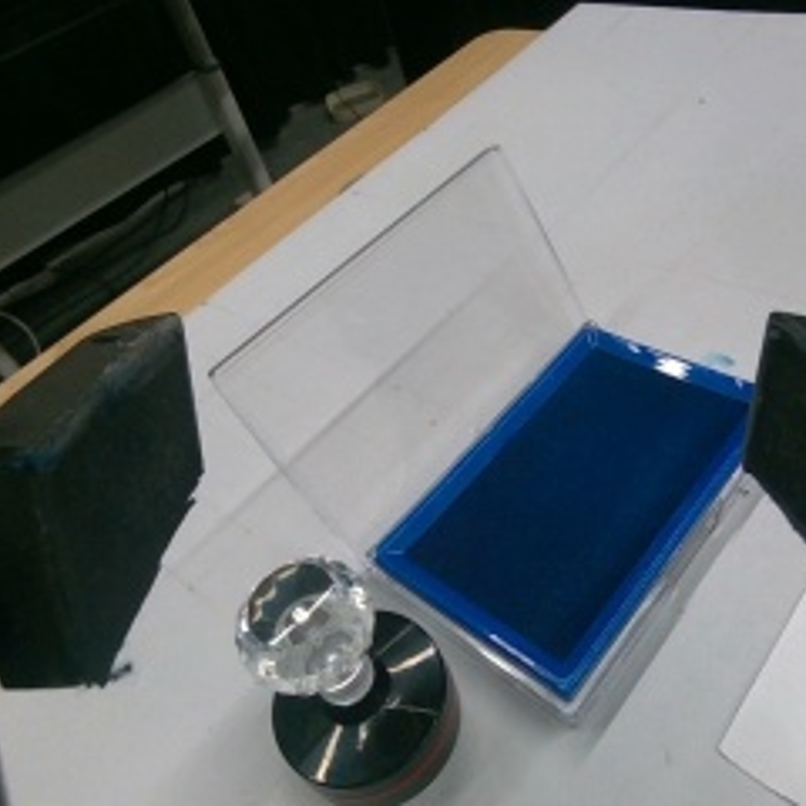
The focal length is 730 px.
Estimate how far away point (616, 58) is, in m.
0.51
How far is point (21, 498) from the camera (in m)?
0.07
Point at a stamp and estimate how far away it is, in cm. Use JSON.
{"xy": [337, 669], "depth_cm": 17.3}
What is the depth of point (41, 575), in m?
0.07
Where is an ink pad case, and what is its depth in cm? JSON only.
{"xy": [575, 505], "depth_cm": 24.6}
